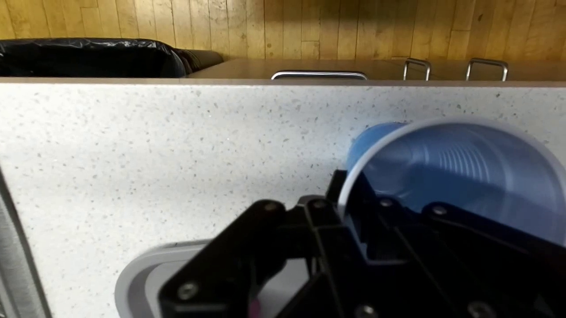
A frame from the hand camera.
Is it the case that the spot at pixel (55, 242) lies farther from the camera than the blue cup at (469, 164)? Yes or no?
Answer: Yes.
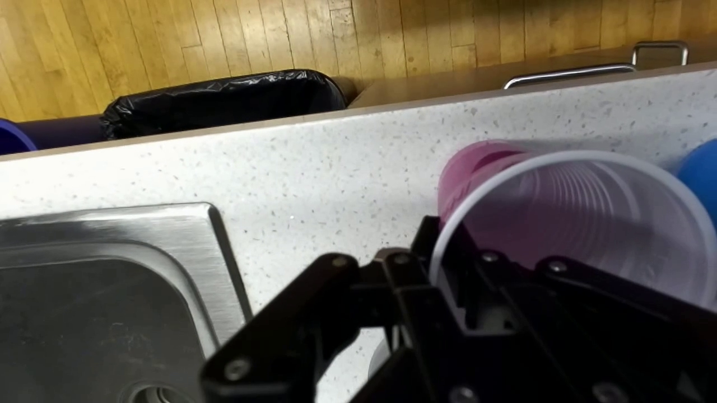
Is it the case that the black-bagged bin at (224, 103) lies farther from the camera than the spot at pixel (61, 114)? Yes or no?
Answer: No.
